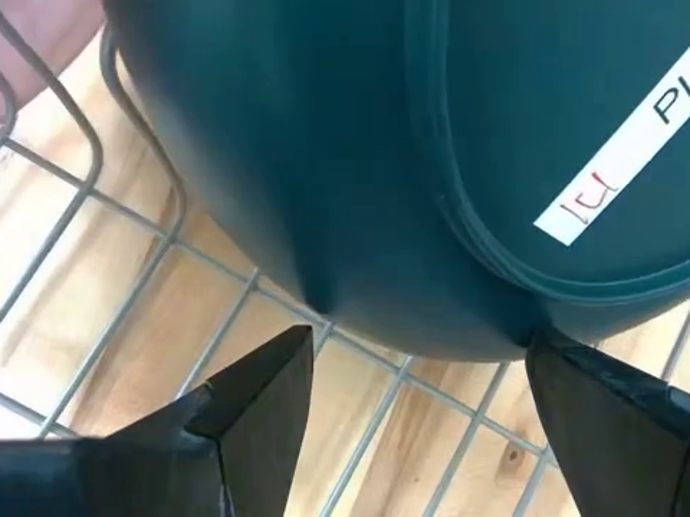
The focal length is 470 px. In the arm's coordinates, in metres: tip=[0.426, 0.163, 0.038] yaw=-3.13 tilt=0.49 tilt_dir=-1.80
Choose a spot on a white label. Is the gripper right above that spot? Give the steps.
White label: at (565, 220)
Going straight down, the gripper lands at: (422, 343)
Gap right in the image ≈ 0.019 m
Gap up in the image ≈ 0.024 m
Image right, in the arm's axes = (cos(yaw), sin(yaw)) = (cos(-3.13), sin(-3.13)) = (-1.000, -0.012)
Image up, in the arm's axes = (-sin(yaw), cos(yaw)) = (0.012, -1.000)
Move = gap right × image right + gap up × image up = 0.019 × (-1.000, -0.012) + 0.024 × (0.012, -1.000) = (-0.019, -0.024) m
Goal = tip + move = (0.426, 0.163) + (-0.019, -0.024) = (0.407, 0.139) m
Length of the move = √((-0.019)² + (-0.024)²) = 0.031 m
Lined up (within 0.02 m)? 0.031 ≥ 0.02, so no
